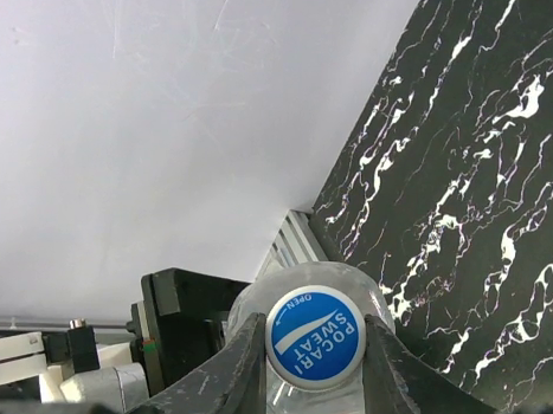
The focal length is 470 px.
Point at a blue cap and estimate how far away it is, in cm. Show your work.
Position in the image: (314, 327)
Edge pixels: (315, 285), (315, 389)
Size in pixels = 389 - 285 = 104 px
Physical size: about 2.9 cm
Distance from the camera = focal length * physical size / size in pixels = 470 * 2.9 / 104 = 13.1 cm
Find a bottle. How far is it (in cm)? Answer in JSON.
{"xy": [316, 303], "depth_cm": 13.3}
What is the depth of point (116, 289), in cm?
77.3
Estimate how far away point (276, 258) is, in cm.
81.5
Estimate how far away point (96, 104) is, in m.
0.570
